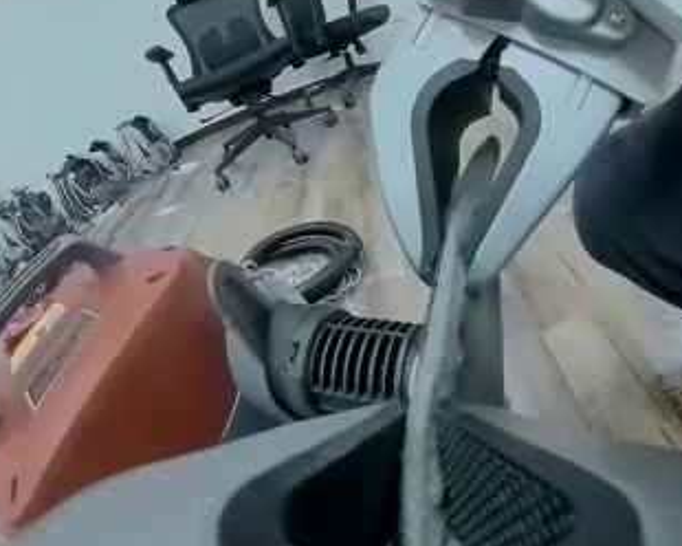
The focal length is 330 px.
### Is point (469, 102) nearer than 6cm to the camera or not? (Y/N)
N

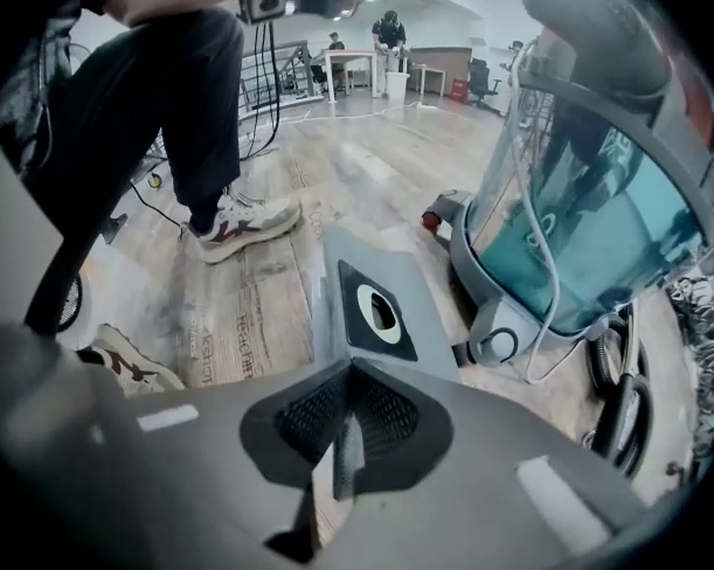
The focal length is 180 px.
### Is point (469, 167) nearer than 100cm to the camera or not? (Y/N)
Y

